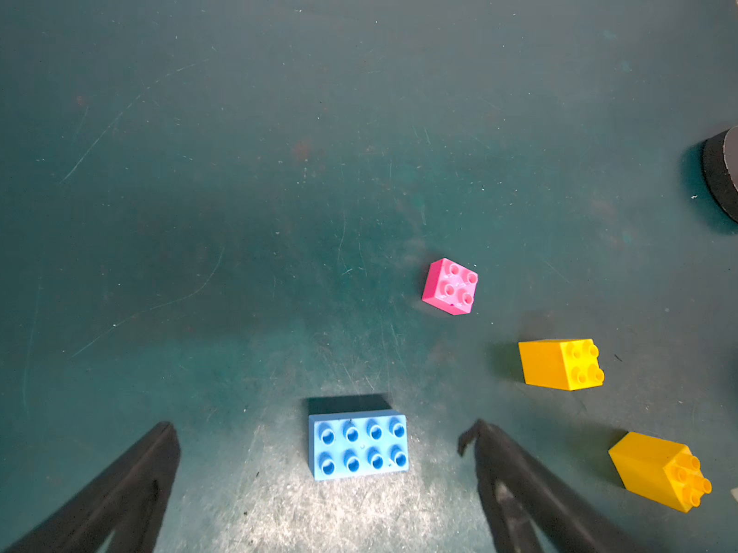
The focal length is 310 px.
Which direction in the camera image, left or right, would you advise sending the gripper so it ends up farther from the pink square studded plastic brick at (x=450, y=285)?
left

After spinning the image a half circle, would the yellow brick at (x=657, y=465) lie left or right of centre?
left

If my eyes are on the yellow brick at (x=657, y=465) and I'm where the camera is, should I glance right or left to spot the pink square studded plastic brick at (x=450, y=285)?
left

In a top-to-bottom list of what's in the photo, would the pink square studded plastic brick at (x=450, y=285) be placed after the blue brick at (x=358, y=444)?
no

